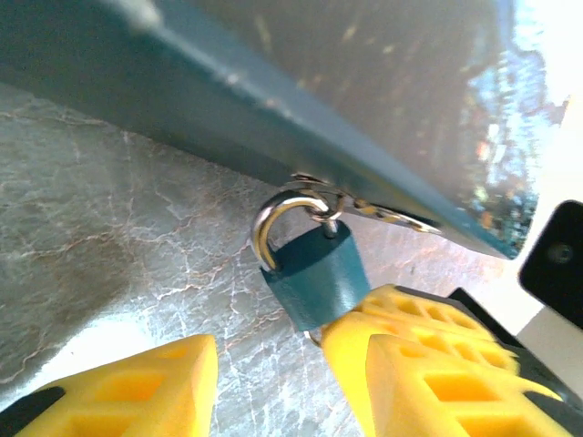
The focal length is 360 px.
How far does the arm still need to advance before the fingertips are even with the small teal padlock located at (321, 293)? 1.1cm
